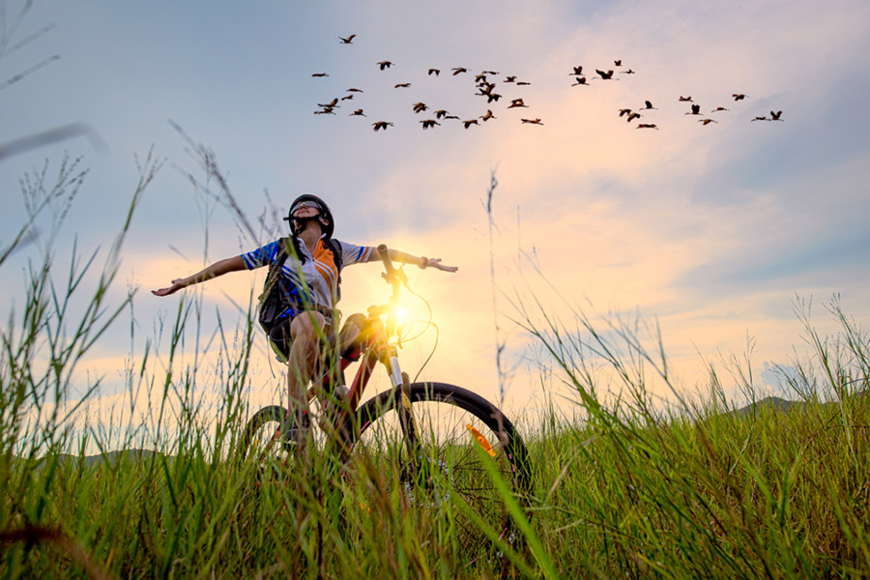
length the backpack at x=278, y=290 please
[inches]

Around 22in

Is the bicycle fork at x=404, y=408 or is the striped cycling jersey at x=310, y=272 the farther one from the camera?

The striped cycling jersey

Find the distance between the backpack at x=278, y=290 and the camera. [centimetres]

Around 318cm

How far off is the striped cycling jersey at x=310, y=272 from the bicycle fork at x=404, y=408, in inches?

Around 41in

